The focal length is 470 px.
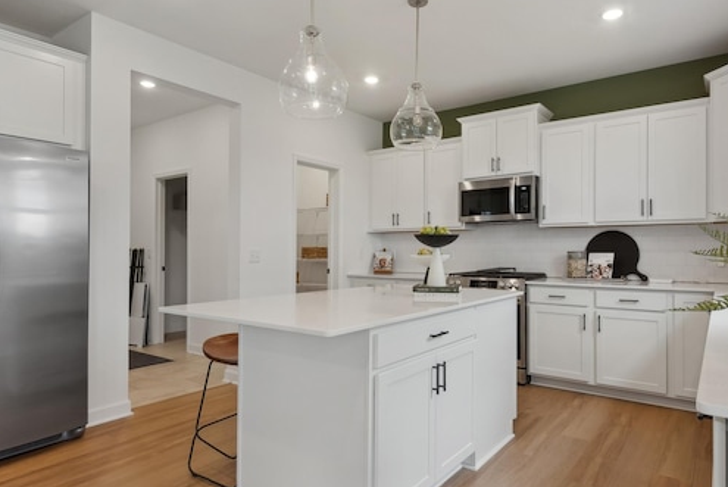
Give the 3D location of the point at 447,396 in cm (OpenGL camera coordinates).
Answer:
(40, -73, -218)

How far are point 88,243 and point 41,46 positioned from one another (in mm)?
1239

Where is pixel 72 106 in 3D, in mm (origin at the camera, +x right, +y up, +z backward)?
(-1882, 888, -3193)

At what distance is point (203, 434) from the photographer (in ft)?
9.92

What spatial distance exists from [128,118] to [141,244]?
3068mm

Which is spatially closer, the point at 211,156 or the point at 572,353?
the point at 572,353

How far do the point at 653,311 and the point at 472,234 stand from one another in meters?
2.03

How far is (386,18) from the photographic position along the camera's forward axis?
3.21m

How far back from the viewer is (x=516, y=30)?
10.8ft

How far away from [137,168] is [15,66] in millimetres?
3438

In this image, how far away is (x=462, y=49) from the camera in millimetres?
3638

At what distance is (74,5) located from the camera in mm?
3199

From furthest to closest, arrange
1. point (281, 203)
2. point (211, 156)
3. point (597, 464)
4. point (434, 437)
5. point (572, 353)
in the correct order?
point (211, 156), point (281, 203), point (572, 353), point (597, 464), point (434, 437)

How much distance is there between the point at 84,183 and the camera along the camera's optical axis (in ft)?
9.81

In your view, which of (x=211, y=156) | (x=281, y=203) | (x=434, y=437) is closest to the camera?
(x=434, y=437)

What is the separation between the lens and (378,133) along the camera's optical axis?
227 inches

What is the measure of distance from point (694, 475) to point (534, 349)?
5.45 feet

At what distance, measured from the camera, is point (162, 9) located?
3216 millimetres

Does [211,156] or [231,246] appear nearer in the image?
[231,246]

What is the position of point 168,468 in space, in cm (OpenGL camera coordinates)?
(-104, -121, -257)

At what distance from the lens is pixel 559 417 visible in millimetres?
3206

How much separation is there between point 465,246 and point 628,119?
79.0 inches

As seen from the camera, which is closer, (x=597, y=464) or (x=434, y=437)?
(x=434, y=437)
